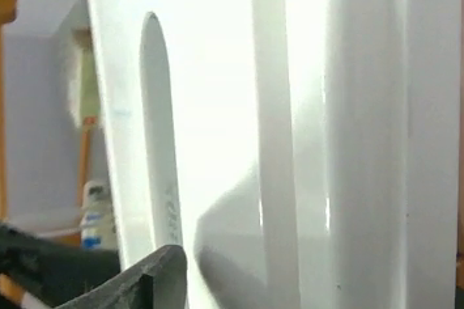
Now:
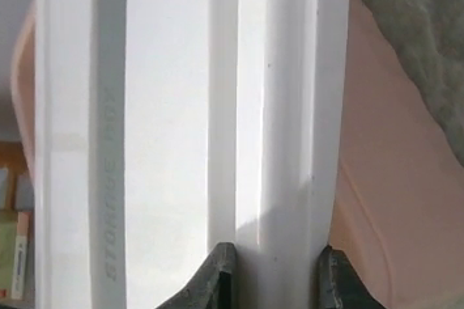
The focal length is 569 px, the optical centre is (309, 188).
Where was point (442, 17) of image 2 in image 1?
out of view
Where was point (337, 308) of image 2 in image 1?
on the gripper
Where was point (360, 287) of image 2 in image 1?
on the gripper
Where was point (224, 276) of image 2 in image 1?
on the gripper
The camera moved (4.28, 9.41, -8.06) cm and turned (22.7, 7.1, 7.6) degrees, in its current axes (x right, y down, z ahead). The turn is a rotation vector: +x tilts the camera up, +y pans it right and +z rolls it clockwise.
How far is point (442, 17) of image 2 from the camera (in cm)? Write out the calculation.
In image 1: out of view, so can't triangulate
Depth ≈ 31.3 cm
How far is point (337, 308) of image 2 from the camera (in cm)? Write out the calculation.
In image 1: it moves with the camera, so can't triangulate
Depth ≈ 10.0 cm
